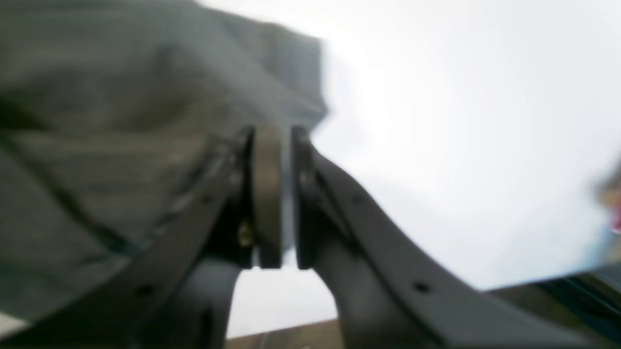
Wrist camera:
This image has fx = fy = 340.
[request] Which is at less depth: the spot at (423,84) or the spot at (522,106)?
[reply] The spot at (423,84).
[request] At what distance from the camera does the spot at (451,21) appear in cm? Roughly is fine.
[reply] 21 cm.
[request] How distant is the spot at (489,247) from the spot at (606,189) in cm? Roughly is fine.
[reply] 13 cm.
